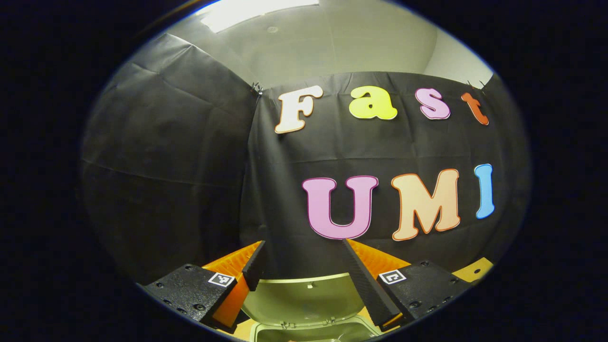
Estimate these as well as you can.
farther from camera: the spot at pixel 312,125 or the spot at pixel 386,198?
Answer: The spot at pixel 312,125.
Depth check: which is nearer the camera, the spot at pixel 342,78 or the spot at pixel 198,213?
Answer: The spot at pixel 198,213.
distance from camera to the spot at pixel 248,225, in mm?
Answer: 689 millimeters.
how far is the spot at pixel 255,148 from the spot at pixel 386,198 in real life
[mm]
Answer: 685 millimeters.
